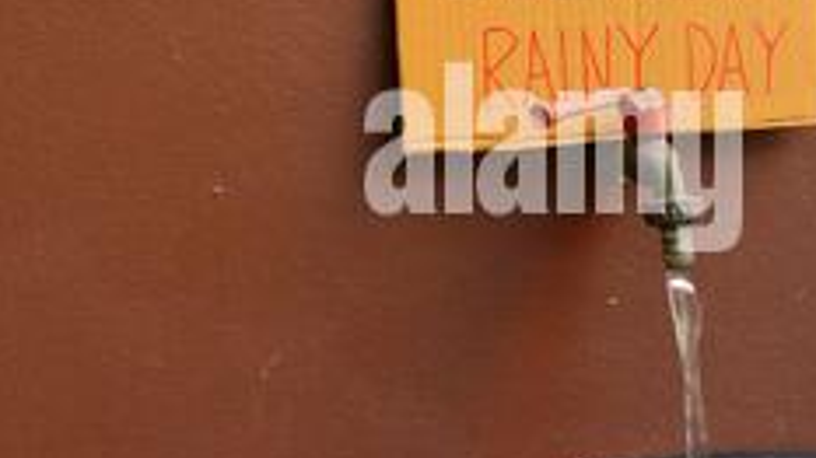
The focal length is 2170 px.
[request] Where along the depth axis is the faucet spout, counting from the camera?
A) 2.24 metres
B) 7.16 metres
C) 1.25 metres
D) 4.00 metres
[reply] C
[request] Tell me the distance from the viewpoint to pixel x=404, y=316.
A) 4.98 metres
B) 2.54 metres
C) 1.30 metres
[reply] C
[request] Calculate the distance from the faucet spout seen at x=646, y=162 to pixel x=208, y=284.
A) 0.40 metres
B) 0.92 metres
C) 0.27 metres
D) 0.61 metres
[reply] C
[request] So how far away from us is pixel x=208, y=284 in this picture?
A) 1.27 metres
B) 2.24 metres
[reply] A
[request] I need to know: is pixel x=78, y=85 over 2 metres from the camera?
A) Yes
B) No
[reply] B
